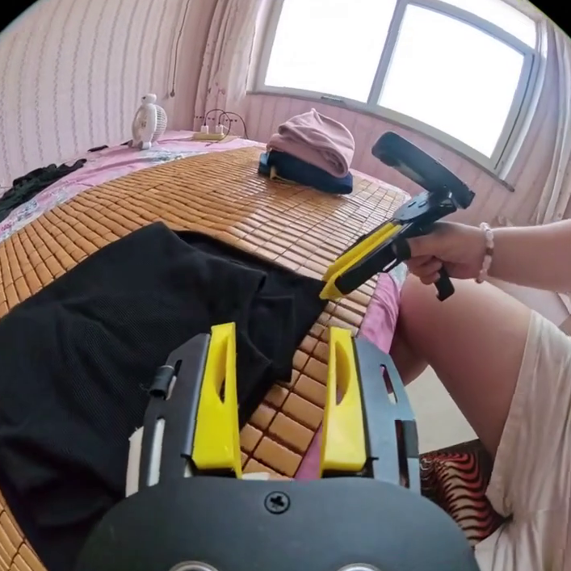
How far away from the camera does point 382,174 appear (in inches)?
63.00

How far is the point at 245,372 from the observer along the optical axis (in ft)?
0.649

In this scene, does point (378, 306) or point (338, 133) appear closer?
point (378, 306)

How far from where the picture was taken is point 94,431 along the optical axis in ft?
0.440

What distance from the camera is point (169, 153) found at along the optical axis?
0.934 meters

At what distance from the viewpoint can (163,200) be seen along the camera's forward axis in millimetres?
515

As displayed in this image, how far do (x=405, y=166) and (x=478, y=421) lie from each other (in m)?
0.362

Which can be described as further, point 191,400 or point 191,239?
point 191,239

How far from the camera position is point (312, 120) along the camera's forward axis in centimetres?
72.4

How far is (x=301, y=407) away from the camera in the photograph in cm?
20.3

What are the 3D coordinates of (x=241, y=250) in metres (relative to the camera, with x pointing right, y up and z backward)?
(-0.073, 0.059, -0.373)

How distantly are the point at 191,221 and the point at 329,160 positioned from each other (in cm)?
46.3

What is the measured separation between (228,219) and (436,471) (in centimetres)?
56.9

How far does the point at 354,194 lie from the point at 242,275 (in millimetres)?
683

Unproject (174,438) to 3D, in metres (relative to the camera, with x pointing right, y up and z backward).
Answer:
(-0.037, -0.048, -0.057)

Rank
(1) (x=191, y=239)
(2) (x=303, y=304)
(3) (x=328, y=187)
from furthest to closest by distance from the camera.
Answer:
(3) (x=328, y=187) → (1) (x=191, y=239) → (2) (x=303, y=304)

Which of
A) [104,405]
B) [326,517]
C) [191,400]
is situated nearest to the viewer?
[326,517]

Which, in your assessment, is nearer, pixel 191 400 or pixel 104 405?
pixel 191 400

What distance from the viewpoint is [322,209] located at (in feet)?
1.981

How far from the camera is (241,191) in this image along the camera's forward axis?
61.0cm

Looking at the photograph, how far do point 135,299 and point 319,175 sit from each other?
646 mm

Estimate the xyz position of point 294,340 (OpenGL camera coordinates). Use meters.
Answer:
(0.010, -0.060, -0.244)

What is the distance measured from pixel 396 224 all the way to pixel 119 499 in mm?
392
